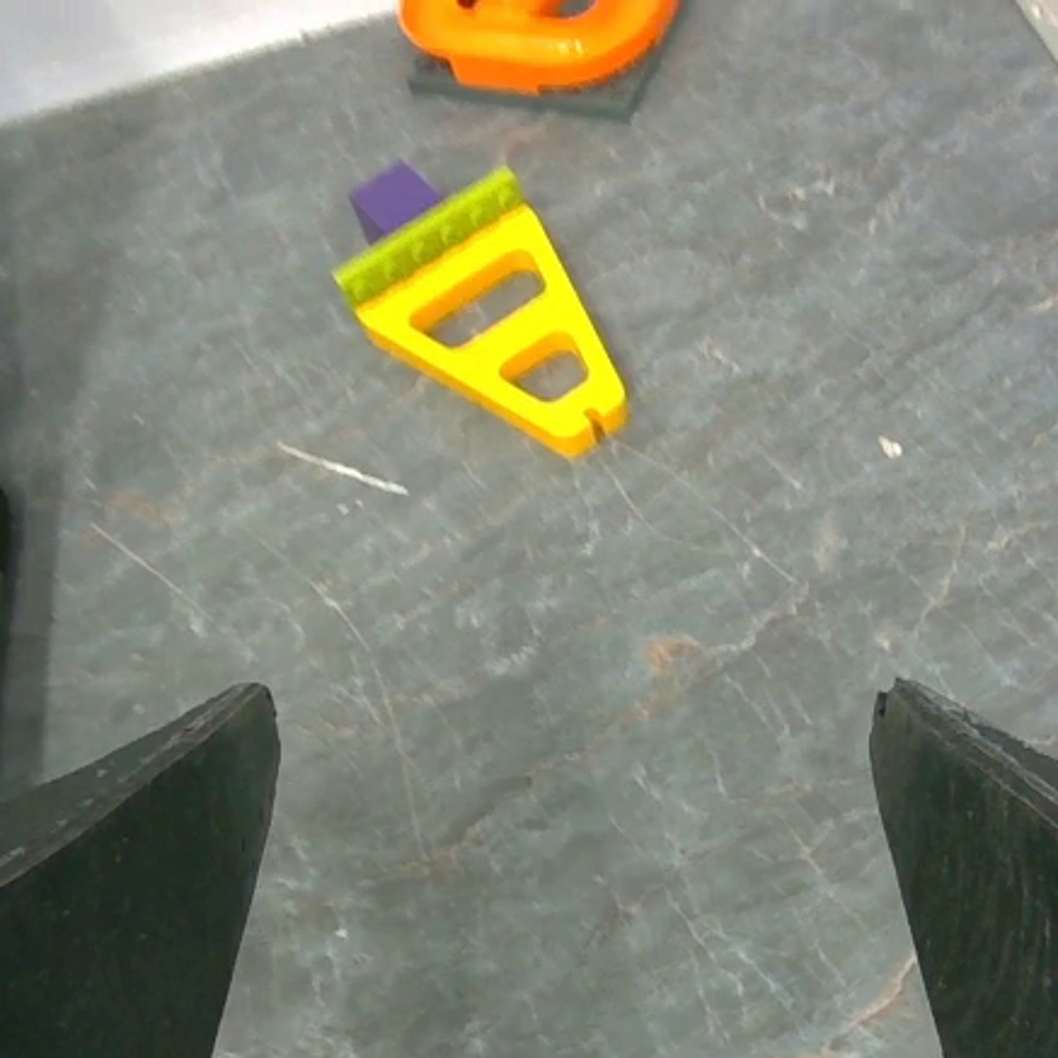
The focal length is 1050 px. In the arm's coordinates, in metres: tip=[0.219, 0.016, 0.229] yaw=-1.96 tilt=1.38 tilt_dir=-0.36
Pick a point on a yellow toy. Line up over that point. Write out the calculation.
Yellow toy: pixel (470, 243)
Where the gripper would land: (689, 950)
Gap right in the picture ≈ -0.084 m
Gap up in the picture ≈ 0.310 m
Picture right, in the arm's axes = (cos(yaw), sin(yaw)) = (cos(-1.96), sin(-1.96)) = (-0.379, -0.925)
Picture up, in the arm's axes = (-sin(yaw), cos(yaw)) = (0.925, -0.379)
Move = gap right × picture right + gap up × picture up = -0.084 × (-0.379, -0.925) + 0.310 × (0.925, -0.379) = (0.319, -0.040) m
New position = tip + move = (0.219, 0.016) + (0.319, -0.040) = (0.538, -0.024) m
Length of the move = √(0.319² + (-0.040)²) = 0.321 m
Lined up to begin with (within 0.02 m)? 0.321 ≥ 0.02, so no
